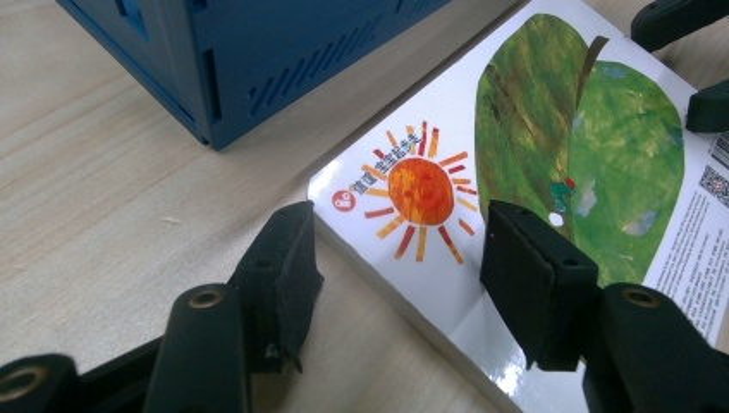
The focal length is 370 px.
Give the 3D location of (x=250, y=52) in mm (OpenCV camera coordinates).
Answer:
(-29, -39, 93)

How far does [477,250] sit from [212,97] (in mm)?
81

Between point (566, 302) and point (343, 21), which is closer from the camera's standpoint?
point (566, 302)

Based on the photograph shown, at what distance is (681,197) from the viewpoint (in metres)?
0.141

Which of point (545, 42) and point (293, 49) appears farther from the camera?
point (545, 42)

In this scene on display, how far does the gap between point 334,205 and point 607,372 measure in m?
0.066

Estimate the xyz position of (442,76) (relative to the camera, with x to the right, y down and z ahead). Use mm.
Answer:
(28, -46, 132)

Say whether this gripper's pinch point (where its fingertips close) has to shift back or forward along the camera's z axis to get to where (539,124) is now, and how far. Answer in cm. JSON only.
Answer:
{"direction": "forward", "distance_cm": 1.9}

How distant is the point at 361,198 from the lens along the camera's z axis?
0.327 ft

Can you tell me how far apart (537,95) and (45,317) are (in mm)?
167

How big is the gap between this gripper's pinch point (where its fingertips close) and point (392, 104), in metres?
0.055

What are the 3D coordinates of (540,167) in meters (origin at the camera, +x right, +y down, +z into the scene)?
(0.057, -0.013, 0.120)

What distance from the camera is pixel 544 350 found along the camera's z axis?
70 millimetres

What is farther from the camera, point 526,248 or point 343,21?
point 343,21

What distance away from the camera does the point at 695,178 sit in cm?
14.8

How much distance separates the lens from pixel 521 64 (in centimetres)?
14.9

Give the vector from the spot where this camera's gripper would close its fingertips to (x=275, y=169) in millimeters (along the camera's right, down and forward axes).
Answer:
(-38, -19, 6)

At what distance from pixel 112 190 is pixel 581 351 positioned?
0.398 ft

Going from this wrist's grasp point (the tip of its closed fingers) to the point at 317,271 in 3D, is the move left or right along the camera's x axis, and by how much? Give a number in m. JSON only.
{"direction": "left", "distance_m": 0.023}

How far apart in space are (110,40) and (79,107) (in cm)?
2.4

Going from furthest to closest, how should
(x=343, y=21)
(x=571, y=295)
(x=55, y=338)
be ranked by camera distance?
1. (x=343, y=21)
2. (x=55, y=338)
3. (x=571, y=295)

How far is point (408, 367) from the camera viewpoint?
10.3cm

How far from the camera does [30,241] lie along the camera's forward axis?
0.095 meters

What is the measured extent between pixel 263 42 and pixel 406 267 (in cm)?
6.8

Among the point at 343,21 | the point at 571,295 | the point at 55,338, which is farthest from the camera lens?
the point at 343,21

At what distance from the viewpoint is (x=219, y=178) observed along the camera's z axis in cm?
11.4

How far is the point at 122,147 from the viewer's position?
0.110 metres
